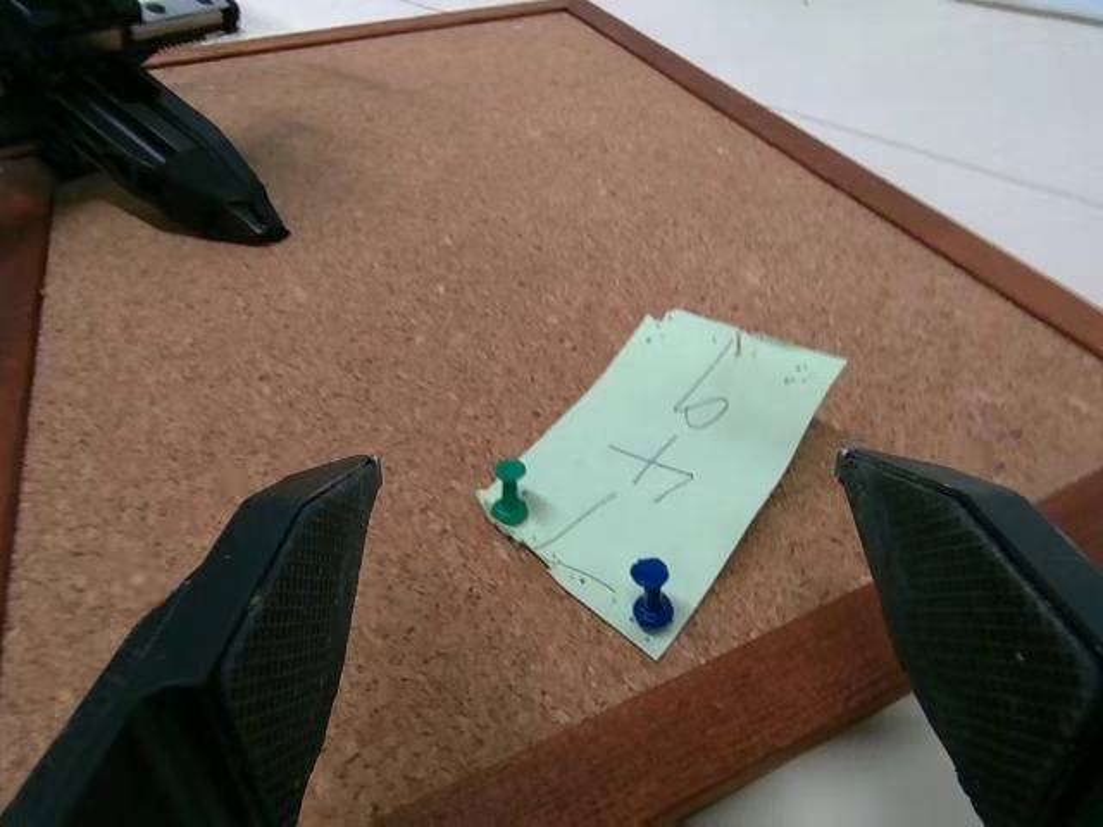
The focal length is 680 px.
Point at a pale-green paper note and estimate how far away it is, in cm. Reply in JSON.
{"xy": [666, 469], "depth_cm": 15.1}
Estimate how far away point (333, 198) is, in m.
0.24
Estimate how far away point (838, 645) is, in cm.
12.3
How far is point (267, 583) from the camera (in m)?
0.07
